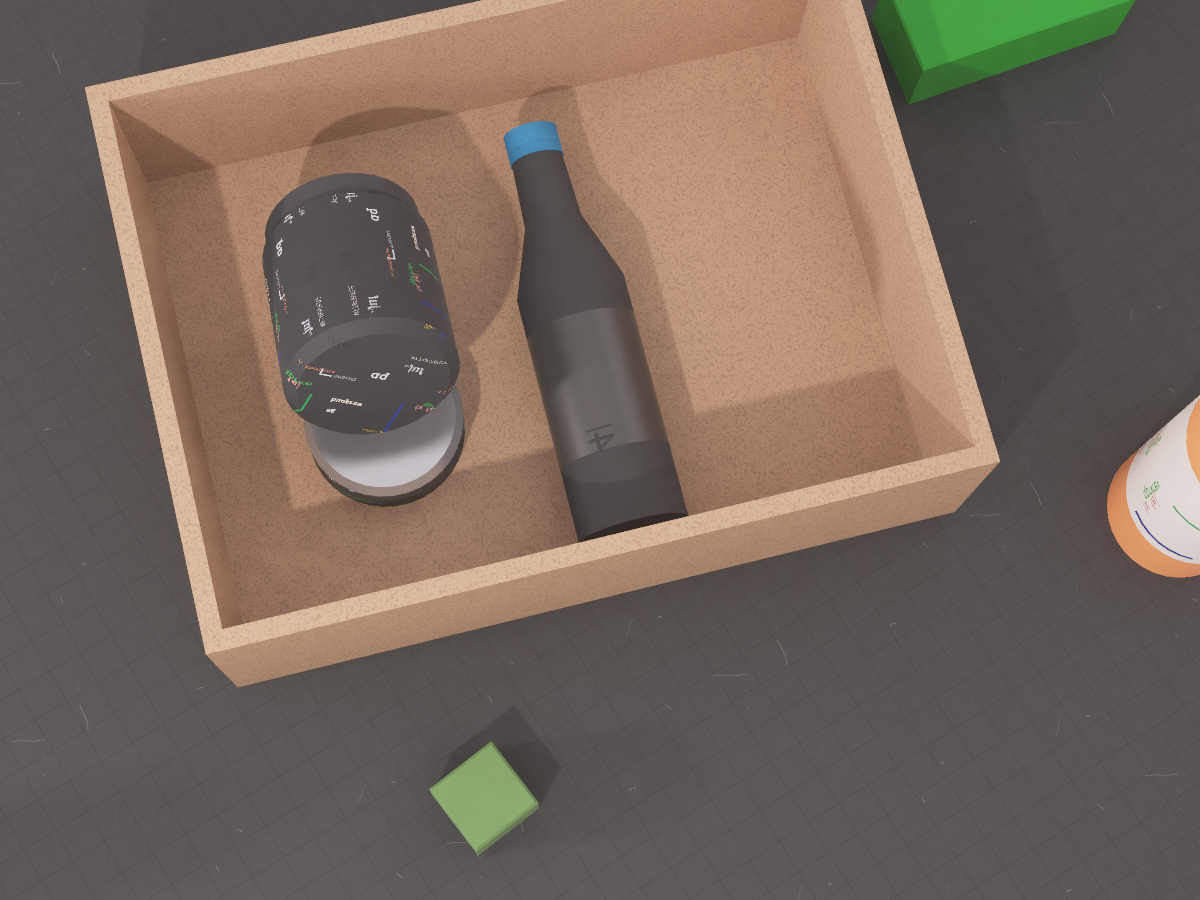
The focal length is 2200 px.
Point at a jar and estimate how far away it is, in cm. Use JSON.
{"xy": [357, 305], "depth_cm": 108.0}
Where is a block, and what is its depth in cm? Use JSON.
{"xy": [484, 798], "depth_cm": 112.3}
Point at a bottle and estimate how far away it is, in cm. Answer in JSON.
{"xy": [587, 354], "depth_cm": 115.7}
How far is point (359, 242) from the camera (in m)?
1.11
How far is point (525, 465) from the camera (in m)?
1.20
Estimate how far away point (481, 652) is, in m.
1.18
